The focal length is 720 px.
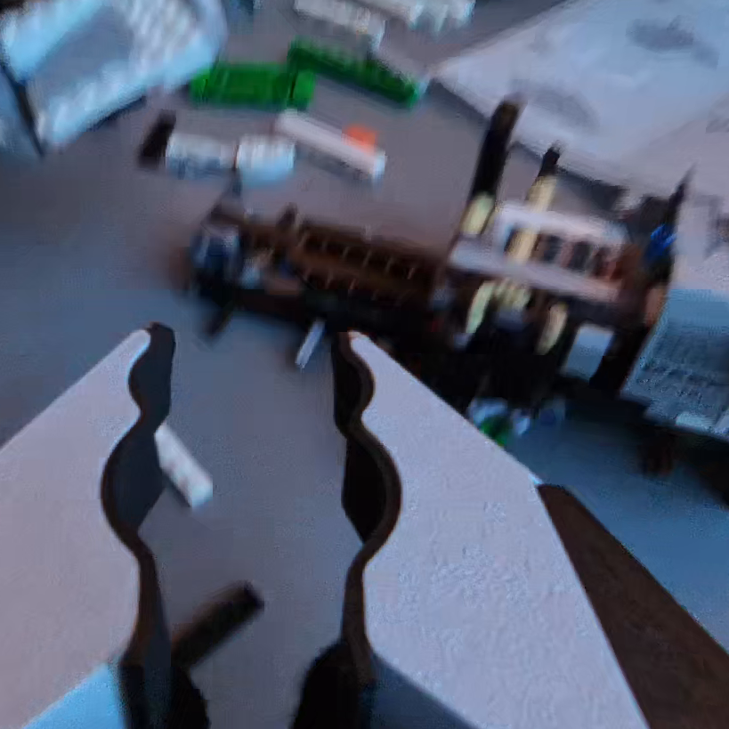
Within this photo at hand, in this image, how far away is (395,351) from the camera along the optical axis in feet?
0.81

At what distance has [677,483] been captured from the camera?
0.749 ft

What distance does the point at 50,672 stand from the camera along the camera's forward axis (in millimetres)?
64

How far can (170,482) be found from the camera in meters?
0.21

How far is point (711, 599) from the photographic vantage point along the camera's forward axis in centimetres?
20.6

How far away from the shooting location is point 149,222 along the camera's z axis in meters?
0.29

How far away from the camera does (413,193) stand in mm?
307

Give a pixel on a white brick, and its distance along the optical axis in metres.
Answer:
[182,469], 0.212 metres

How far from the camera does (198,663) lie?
17.9 cm
